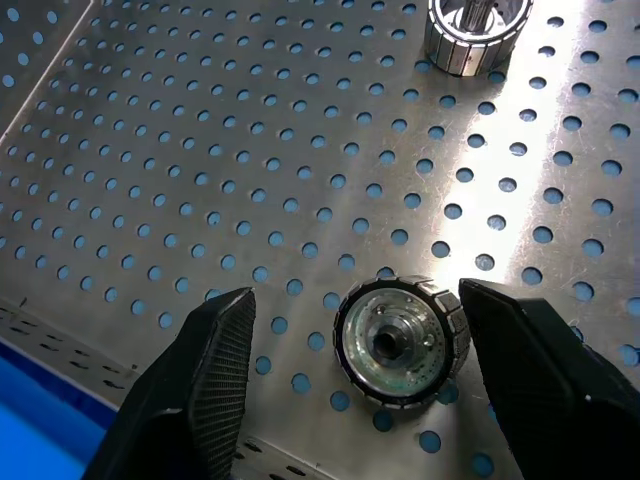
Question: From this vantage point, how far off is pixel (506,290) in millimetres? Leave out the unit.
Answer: 96

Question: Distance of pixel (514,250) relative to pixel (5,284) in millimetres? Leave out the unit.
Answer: 225

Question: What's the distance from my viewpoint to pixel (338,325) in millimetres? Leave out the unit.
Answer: 120

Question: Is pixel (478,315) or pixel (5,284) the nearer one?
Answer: pixel (478,315)

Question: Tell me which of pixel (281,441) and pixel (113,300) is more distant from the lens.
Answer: pixel (113,300)

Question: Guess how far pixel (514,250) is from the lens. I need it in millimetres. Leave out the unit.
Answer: 133

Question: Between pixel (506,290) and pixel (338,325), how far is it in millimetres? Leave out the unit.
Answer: 48

